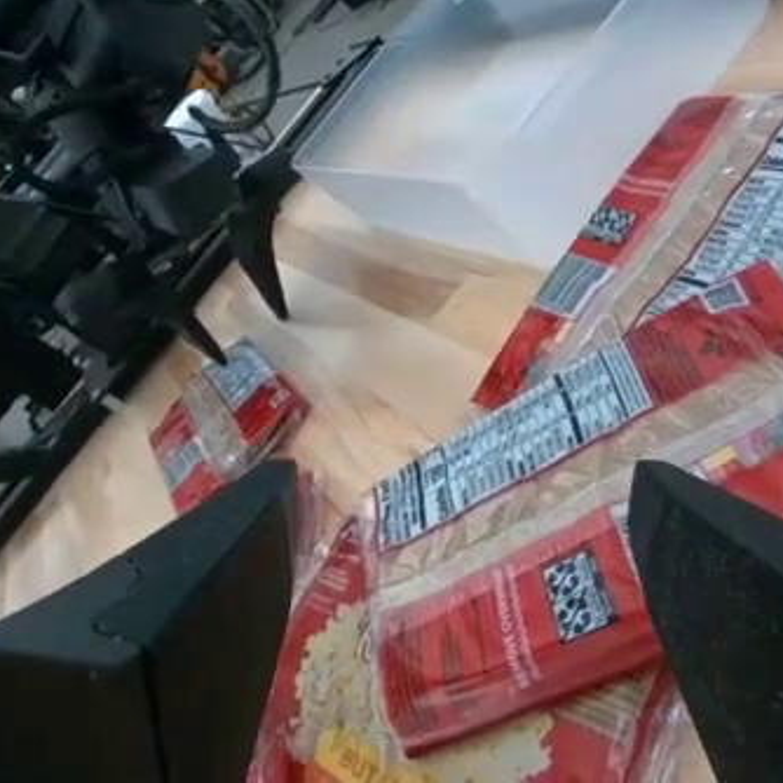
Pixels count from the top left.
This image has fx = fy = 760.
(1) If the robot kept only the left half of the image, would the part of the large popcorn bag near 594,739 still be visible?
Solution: No.
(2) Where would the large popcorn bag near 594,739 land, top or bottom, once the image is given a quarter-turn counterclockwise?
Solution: Top.
